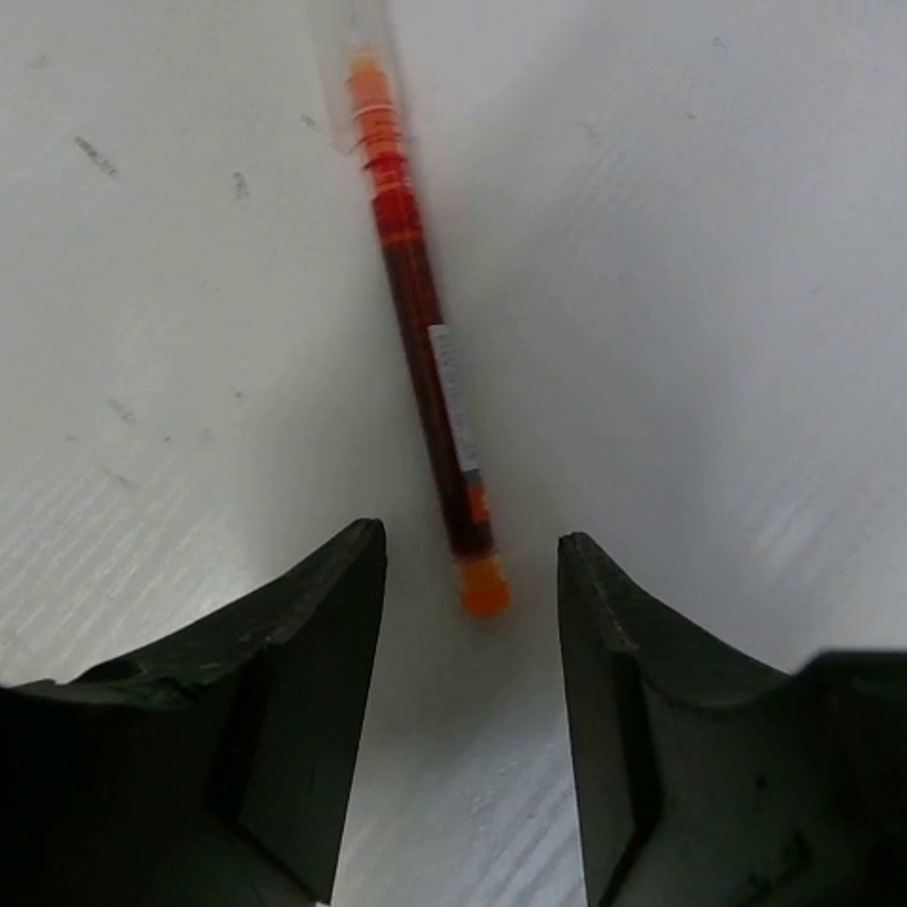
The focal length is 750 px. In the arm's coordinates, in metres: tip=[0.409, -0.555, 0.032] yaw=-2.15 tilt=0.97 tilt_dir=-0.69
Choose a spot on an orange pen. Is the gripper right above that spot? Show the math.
Orange pen: pixel (356, 46)
Spot straight below the gripper: (466, 543)
Offset right in the image ≈ -0.023 m
Offset up in the image ≈ 0.103 m
Image right, in the arm's axes = (cos(yaw), sin(yaw)) = (cos(-2.15), sin(-2.15)) = (-0.547, -0.837)
Image up, in the arm's axes = (-sin(yaw), cos(yaw)) = (0.837, -0.547)
Move = offset right · image right + offset up · image up = -0.023 · (-0.547, -0.837) + 0.103 · (0.837, -0.547) = (0.099, -0.037) m
Goal = tip + move = (0.409, -0.555) + (0.099, -0.037) = (0.508, -0.592) m
Distance to move = √(0.099² + (-0.037)²) = 0.106 m
Lined up (within 0.02 m)? 0.106 ≥ 0.02, so no
